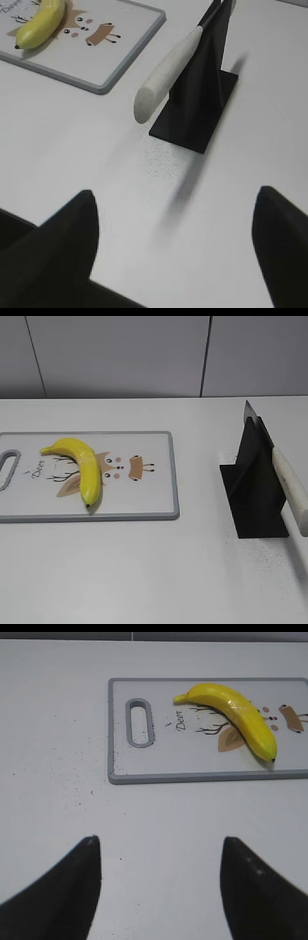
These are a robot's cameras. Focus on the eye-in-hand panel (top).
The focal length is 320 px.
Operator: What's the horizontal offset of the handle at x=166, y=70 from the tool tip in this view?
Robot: 0.6 cm to the left.
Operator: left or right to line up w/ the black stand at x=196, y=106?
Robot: Right.
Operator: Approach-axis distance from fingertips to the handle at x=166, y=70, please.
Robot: 18.8 cm.
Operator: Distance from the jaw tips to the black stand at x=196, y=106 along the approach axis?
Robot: 29.6 cm.
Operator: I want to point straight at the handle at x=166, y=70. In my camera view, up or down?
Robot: Up.
